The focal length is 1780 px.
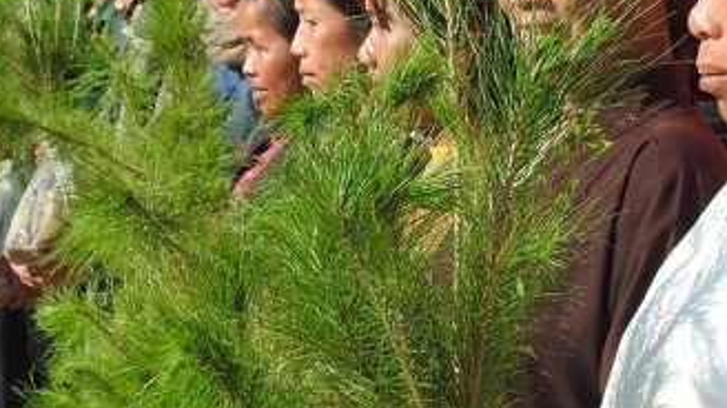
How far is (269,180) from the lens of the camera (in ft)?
6.64

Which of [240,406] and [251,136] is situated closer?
[240,406]

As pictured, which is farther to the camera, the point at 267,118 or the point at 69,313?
the point at 267,118

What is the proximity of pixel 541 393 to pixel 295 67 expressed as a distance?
151cm

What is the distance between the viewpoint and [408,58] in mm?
1858

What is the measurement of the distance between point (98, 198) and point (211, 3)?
67.2 inches

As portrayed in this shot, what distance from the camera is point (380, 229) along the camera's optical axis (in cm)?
169

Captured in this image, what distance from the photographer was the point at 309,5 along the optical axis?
301 cm

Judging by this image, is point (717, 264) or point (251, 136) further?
point (251, 136)

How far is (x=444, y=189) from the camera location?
68.6 inches

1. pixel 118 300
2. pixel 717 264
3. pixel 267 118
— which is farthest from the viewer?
pixel 267 118

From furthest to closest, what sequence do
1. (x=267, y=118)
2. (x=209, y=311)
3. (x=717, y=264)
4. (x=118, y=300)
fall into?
(x=267, y=118) > (x=118, y=300) > (x=209, y=311) > (x=717, y=264)

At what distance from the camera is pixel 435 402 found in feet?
5.87

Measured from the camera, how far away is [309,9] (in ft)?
9.88

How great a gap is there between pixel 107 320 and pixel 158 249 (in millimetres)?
235

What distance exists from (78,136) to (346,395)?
990 mm

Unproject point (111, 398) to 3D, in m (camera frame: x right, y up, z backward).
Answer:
(-0.32, -0.25, -2.23)

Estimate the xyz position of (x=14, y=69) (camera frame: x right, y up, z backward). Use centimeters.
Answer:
(-68, 26, -343)

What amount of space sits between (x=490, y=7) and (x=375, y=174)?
31cm

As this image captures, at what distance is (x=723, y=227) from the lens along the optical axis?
1720mm

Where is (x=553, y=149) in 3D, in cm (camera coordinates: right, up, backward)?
(18, 5, -175)

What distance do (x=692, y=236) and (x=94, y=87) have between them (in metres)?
1.81

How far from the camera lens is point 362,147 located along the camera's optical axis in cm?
174
